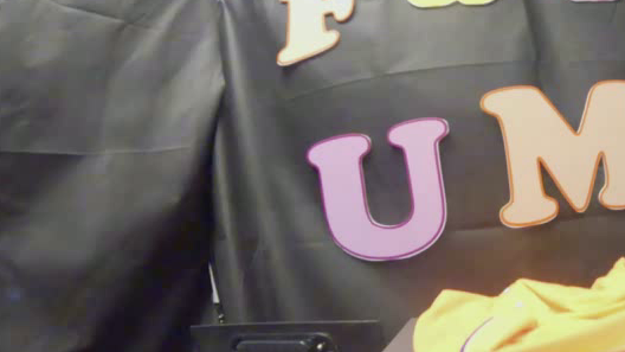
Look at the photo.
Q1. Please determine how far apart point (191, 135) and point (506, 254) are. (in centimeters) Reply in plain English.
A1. Estimated: 74.9 centimetres.

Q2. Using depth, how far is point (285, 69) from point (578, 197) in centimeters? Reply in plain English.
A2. Best guess: 74.1 centimetres.

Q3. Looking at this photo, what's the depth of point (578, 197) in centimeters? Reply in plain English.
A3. It's about 59.3 centimetres away.

